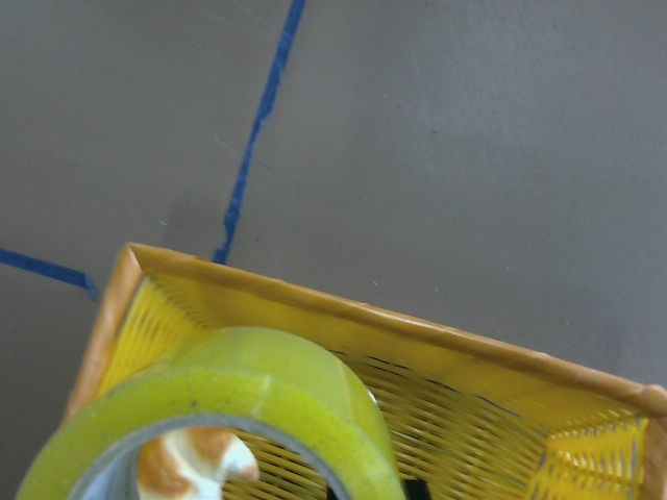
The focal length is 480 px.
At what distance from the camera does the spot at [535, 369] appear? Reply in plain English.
The camera sees the spot at [535, 369] at a depth of 0.228 m.
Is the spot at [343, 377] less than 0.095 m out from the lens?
No
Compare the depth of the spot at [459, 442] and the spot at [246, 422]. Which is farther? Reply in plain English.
Between the spot at [459, 442] and the spot at [246, 422], the one lying at greater depth is the spot at [459, 442].
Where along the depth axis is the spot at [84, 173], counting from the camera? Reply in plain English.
The camera is separated from the spot at [84, 173] by 0.344 m.
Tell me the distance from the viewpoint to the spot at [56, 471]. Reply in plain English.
The camera is separated from the spot at [56, 471] by 0.098 m.
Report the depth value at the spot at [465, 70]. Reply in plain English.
In camera coordinates, the spot at [465, 70] has a depth of 0.322 m.
